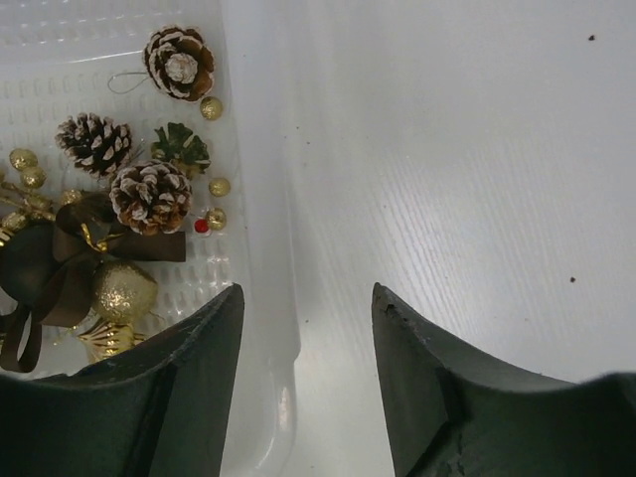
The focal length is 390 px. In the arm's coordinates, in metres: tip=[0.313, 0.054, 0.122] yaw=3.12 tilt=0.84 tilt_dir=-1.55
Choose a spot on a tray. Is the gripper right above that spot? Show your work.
Tray: at (63, 49)
Spot straight below the gripper: (318, 266)
Offset right in the picture ≈ -0.164 m
Offset up in the picture ≈ 0.139 m
Picture right, in the arm's axes = (cos(yaw), sin(yaw)) = (cos(3.12), sin(3.12)) = (-1.000, 0.022)
Picture up, in the arm's axes = (-sin(yaw), cos(yaw)) = (-0.022, -1.000)
Move = offset right × picture right + offset up × picture up = -0.164 × (-1.000, 0.022) + 0.139 × (-0.022, -1.000) = (0.161, -0.143) m
New position = tip + move = (0.313, 0.054) + (0.161, -0.143) = (0.474, -0.089) m
Distance to move = √(0.161² + (-0.143)²) = 0.215 m
Lined up (within 0.02 m)? 0.215 ≥ 0.02, so no
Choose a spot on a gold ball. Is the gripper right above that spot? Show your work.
Gold ball: at (21, 158)
Spot straight below the gripper: (318, 266)
Offset right in the picture ≈ -0.182 m
Offset up in the picture ≈ 0.067 m
Picture right, in the arm's axes = (cos(yaw), sin(yaw)) = (cos(3.12), sin(3.12)) = (-1.000, 0.022)
Picture up, in the arm's axes = (-sin(yaw), cos(yaw)) = (-0.022, -1.000)
Move = offset right × picture right + offset up × picture up = -0.182 × (-1.000, 0.022) + 0.067 × (-0.022, -1.000) = (0.181, -0.071) m
New position = tip + move = (0.313, 0.054) + (0.181, -0.071) = (0.494, -0.017) m
Distance to move = √(0.181² + (-0.071)²) = 0.194 m
Lined up (within 0.02 m)? 0.194 ≥ 0.02, so no
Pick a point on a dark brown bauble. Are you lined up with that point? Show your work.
Dark brown bauble: at (30, 265)
Spot straight below the gripper: (318, 266)
Offset right in the picture ≈ -0.157 m
Offset up in the picture ≈ 0.004 m
Picture right, in the arm's axes = (cos(yaw), sin(yaw)) = (cos(3.12), sin(3.12)) = (-1.000, 0.022)
Picture up, in the arm's axes = (-sin(yaw), cos(yaw)) = (-0.022, -1.000)
Move = offset right × picture right + offset up × picture up = -0.157 × (-1.000, 0.022) + 0.004 × (-0.022, -1.000) = (0.157, -0.007) m
New position = tip + move = (0.313, 0.054) + (0.157, -0.007) = (0.470, 0.047) m
Distance to move = √(0.157² + (-0.007)²) = 0.157 m
Lined up (within 0.02 m)? 0.157 ≥ 0.02, so no
